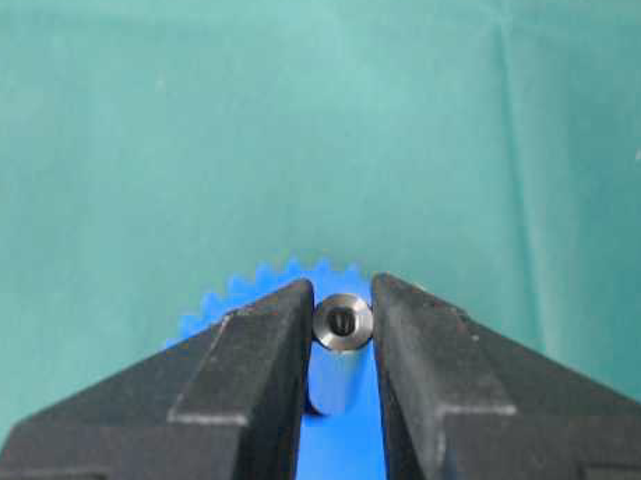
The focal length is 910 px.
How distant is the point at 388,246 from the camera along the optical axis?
28.9 centimetres

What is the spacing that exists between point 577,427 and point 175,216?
215 mm

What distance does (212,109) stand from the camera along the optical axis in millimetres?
303

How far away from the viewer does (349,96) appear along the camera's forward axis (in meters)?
0.309

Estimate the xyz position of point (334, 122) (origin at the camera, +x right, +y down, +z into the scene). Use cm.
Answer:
(0.5, -3.9, 30.5)

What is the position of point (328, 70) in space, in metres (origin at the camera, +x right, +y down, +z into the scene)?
(0.003, -0.058, 0.313)

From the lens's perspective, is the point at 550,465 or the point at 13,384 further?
the point at 13,384

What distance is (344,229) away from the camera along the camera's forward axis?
29.0cm

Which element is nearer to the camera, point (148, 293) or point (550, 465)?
point (550, 465)

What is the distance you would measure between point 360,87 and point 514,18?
66mm

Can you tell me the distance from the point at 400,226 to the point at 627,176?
81 mm

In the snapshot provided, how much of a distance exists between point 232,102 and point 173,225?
48 mm

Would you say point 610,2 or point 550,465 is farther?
point 610,2

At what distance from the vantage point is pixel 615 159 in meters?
0.307

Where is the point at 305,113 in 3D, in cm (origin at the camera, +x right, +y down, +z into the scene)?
(-0.5, -4.2, 30.5)

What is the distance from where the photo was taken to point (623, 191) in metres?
0.303

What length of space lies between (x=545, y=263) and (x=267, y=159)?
0.096m

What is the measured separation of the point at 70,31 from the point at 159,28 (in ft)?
0.098

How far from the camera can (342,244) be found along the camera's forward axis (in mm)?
288

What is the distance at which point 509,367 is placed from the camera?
101 millimetres

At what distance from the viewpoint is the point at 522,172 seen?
303 mm
